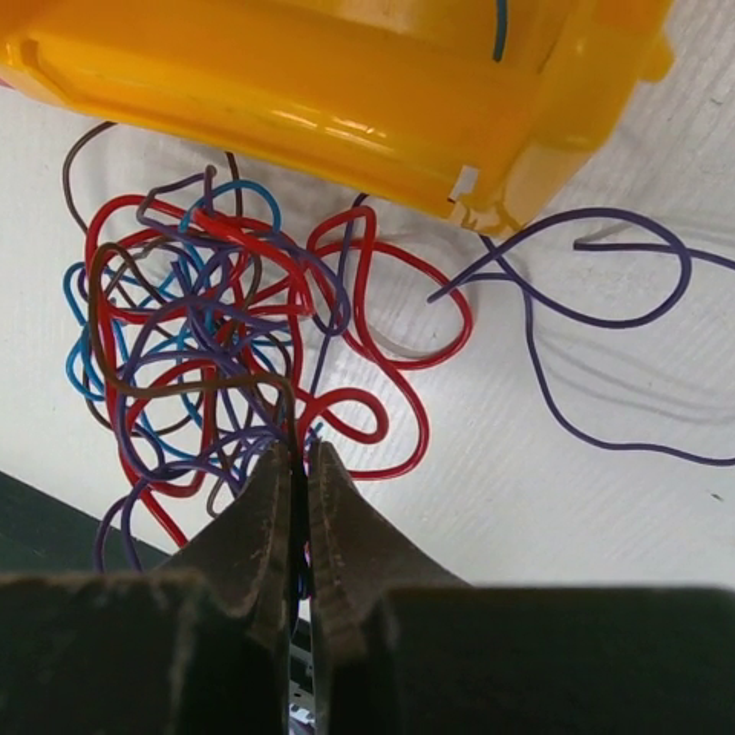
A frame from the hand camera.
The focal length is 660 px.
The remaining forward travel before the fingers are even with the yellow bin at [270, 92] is 4.1 cm.
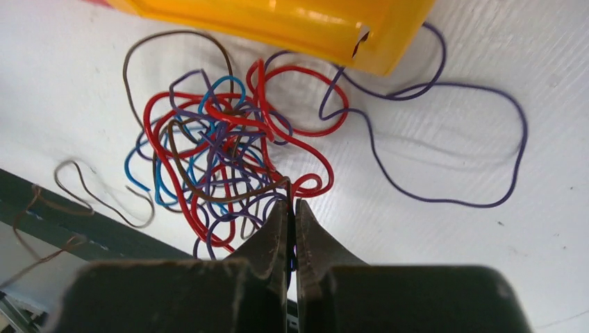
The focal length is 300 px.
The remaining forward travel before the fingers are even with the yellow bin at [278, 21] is 2.6 cm.
